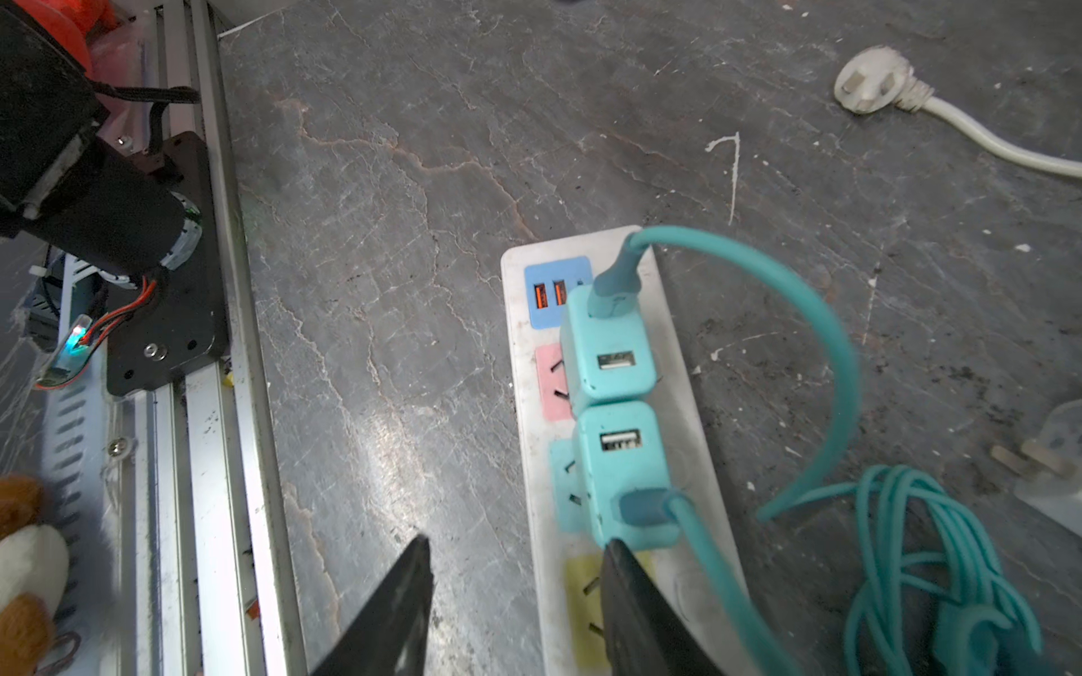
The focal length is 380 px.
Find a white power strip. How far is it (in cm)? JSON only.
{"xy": [565, 552], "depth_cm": 16.8}
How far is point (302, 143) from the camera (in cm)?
29.9
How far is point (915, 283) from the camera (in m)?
0.200
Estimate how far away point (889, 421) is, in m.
0.179
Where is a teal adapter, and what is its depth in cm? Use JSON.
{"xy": [617, 435], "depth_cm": 13.2}
